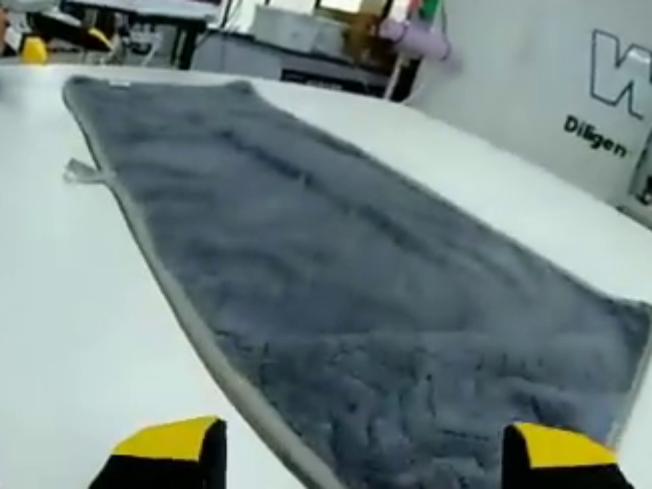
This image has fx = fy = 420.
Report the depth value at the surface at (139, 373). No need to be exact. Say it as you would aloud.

Sixteen centimetres.

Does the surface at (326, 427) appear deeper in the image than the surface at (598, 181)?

No.

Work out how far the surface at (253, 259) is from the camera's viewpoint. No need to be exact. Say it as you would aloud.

Twenty-five centimetres.

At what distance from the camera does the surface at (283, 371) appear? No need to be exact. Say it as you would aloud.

Eighteen centimetres.

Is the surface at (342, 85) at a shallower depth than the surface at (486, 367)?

No.

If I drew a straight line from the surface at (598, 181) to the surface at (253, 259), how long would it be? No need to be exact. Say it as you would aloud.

Two hundred seventy-three centimetres.

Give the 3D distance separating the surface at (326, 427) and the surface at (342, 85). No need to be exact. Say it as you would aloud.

Two hundred eighty centimetres.

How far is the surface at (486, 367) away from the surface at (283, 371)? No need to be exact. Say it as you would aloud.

Eleven centimetres.

